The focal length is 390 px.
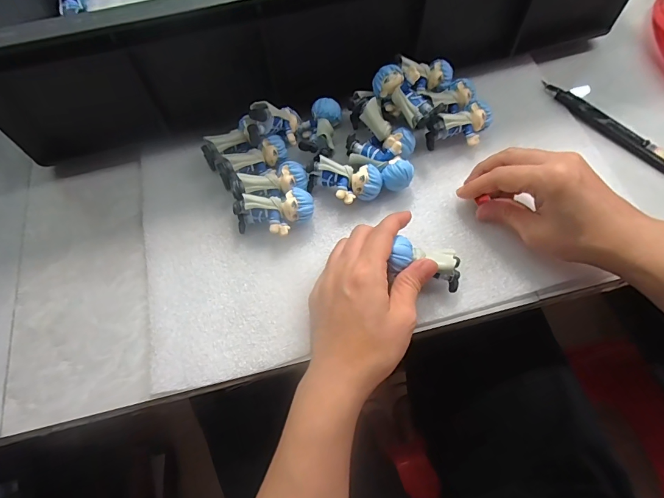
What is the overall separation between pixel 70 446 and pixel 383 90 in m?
0.69

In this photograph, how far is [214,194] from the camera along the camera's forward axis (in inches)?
13.53

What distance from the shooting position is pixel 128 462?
0.75 meters

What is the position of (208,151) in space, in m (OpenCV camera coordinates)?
(-0.107, -0.085, 0.340)

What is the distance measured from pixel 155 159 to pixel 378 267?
24.2 centimetres

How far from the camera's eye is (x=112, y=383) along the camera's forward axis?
28.1 cm

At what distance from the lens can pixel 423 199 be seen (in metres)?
0.34

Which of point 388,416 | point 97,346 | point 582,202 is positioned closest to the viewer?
point 582,202

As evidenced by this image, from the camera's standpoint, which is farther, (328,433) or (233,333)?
(233,333)

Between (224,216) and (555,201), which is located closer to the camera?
(555,201)

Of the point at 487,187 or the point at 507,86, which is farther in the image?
the point at 507,86

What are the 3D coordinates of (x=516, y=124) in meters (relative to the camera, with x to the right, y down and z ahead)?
(0.175, -0.118, 0.372)

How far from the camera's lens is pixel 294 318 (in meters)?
0.29

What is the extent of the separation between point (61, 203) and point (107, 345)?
0.15 meters

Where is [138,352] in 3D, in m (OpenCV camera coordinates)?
(-0.142, 0.077, 0.288)

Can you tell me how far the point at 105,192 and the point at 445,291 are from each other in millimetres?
305

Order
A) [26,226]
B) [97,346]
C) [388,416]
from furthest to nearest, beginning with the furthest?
[388,416]
[26,226]
[97,346]

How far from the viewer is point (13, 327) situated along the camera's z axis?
0.30 meters

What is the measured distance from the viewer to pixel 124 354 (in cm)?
28.9

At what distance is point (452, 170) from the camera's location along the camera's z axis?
0.35 meters

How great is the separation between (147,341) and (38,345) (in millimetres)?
84

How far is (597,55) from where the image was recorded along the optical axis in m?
0.42

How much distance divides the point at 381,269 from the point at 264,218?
11.1 cm
